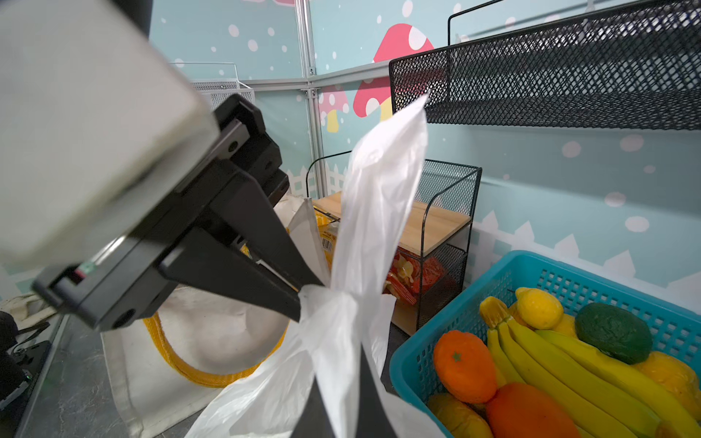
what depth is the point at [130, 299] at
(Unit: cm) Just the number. 8.7
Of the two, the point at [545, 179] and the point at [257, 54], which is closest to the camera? point at [545, 179]
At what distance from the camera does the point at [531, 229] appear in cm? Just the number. 43.4
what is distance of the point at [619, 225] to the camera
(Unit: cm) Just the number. 34.3
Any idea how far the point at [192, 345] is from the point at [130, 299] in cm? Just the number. 26.5
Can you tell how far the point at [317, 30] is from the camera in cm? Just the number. 76.6
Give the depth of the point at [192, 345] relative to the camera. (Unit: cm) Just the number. 29.6
